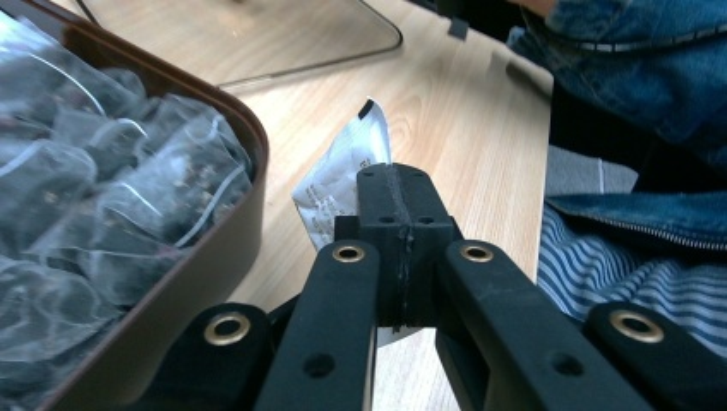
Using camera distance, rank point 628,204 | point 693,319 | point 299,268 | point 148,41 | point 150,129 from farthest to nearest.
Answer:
1. point 628,204
2. point 148,41
3. point 693,319
4. point 299,268
5. point 150,129

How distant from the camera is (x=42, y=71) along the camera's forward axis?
15.3 centimetres

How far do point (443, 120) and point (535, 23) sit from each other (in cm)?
12.0

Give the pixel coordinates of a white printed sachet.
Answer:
[338,175]

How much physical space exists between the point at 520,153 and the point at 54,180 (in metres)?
0.294

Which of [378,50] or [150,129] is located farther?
[378,50]

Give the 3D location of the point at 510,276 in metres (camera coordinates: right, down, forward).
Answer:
(0.027, 0.013, 0.070)

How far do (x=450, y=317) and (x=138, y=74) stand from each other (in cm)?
17.4

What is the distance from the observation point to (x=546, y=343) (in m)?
0.053

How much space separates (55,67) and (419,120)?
0.223 m

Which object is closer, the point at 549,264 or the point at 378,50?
the point at 549,264

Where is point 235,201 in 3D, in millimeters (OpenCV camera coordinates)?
(-48, -2, 140)

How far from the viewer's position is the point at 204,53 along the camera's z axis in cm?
28.0

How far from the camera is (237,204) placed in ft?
0.431

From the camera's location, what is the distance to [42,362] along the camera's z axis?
95 mm

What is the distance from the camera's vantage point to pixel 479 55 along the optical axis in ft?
1.292

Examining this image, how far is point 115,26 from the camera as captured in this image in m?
0.274

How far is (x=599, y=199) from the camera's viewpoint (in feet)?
1.096
